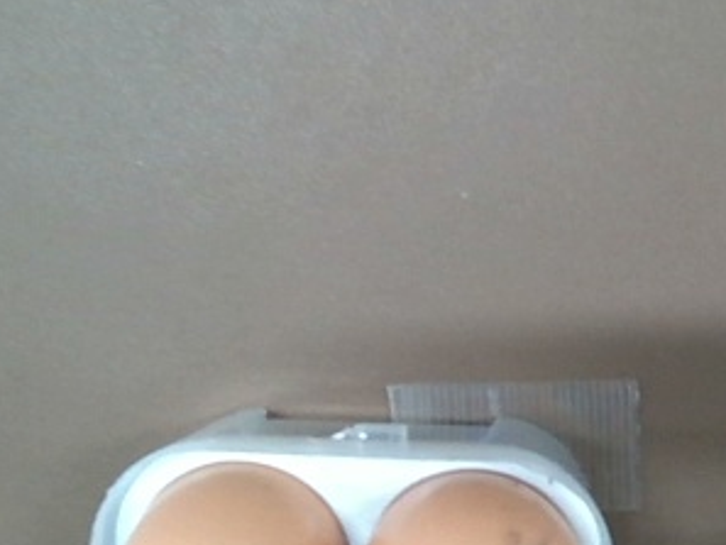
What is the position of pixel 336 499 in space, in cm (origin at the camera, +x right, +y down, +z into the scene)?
(-0.5, 4.5, 18.9)

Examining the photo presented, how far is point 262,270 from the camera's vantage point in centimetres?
22.1

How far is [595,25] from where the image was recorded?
0.670ft

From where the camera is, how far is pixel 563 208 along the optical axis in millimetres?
208

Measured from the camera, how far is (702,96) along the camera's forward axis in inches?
7.92

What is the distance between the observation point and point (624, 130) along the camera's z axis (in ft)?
0.672

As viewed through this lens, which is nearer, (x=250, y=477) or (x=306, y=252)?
(x=250, y=477)

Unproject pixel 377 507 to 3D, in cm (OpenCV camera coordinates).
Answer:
(0.3, 4.6, 18.7)

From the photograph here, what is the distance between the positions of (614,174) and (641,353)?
41 mm

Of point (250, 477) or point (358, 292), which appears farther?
point (358, 292)

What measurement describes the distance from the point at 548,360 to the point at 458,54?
0.071 metres

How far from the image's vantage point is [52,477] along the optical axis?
23.4cm

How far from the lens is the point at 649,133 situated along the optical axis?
204mm

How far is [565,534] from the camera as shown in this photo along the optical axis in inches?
6.70

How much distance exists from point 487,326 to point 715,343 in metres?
0.052

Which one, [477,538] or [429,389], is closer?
[477,538]

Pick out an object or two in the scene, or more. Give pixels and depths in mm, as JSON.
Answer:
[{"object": "box", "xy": [350, 468], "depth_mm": 187}]
